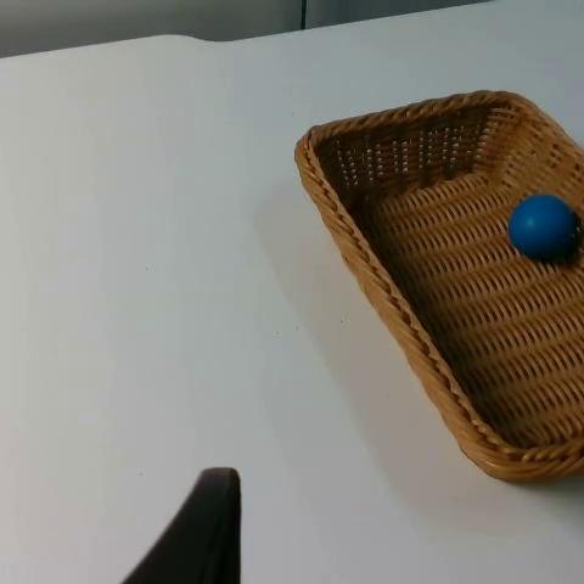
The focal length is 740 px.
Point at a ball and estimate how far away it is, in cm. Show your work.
Position in the image: (544, 225)
Endpoints: (507, 229), (580, 229)
Size in pixels = 580 - 507 = 73 px
Real size ≈ 4.9 cm
Distance from the camera = focal length * real size / size in pixels = 740 * 4.9 / 73 = 49.7 cm
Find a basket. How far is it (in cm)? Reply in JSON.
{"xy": [394, 303], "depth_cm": 43.4}
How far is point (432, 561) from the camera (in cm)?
39.8
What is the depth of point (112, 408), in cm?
45.5
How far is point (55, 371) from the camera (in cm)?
47.2
